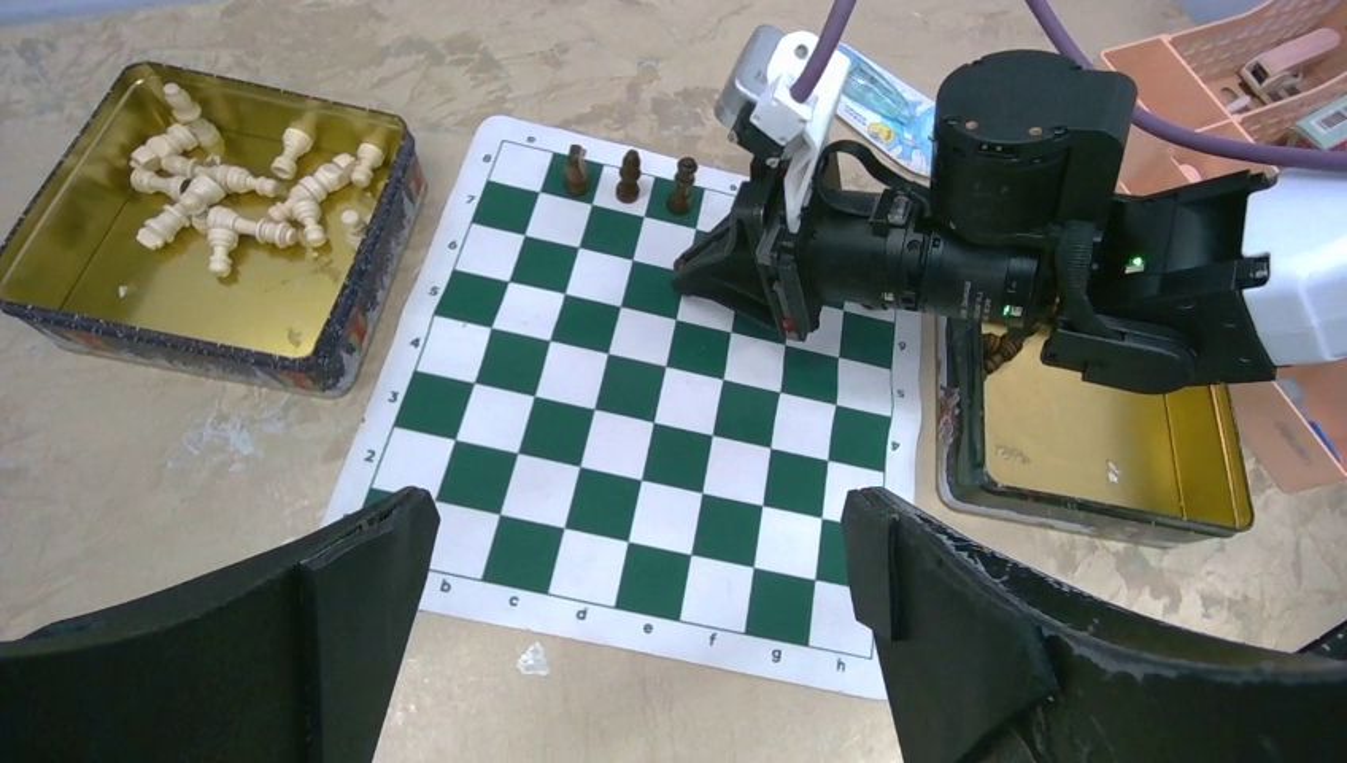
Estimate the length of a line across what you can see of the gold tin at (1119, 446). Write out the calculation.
True span ≈ 18.3 cm
Endpoints: (941, 413), (1244, 469)
Apparent span = √((1244 − 941)² + (469 − 413)²) = 308 px
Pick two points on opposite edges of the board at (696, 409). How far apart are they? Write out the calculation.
True span ≈ 33.2 cm
Endpoints: (391, 349), (914, 452)
Apparent span = √((914 − 391)² + (452 − 349)²) = 533 px
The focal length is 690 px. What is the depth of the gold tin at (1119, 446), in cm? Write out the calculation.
Depth = focal length × true span / apparent span = 690 × 18.3 / 308 = 41.0 cm
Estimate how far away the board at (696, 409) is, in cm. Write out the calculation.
Depth = focal length × true span / apparent span = 690 × 33.2 / 533 = 43.0 cm
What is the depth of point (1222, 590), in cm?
43.3
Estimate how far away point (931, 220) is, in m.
0.313
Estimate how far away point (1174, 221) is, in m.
0.275
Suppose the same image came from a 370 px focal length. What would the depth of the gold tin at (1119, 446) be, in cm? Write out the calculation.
Depth = focal length × true span / apparent span = 370 × 18.3 / 308 = 22.0 cm
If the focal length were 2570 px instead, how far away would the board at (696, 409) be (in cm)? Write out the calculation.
Depth = focal length × true span / apparent span = 2570 × 33.2 / 533 = 160.1 cm
